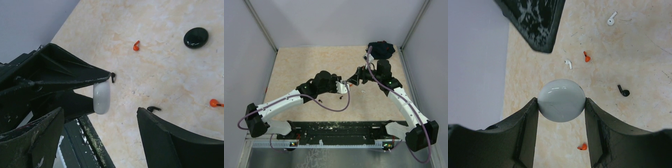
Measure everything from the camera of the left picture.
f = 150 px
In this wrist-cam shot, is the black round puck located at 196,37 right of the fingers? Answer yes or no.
Yes.

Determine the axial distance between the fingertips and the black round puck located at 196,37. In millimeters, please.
216 mm.

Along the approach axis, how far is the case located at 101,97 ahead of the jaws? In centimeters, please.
1.8 cm.

